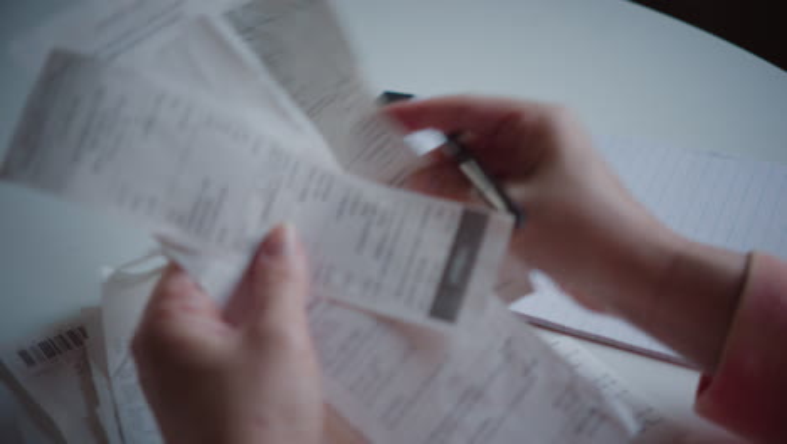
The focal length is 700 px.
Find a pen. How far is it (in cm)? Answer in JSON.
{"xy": [470, 167], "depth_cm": 35.2}
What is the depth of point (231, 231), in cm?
30.4
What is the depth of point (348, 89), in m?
0.34
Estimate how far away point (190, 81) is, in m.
0.31
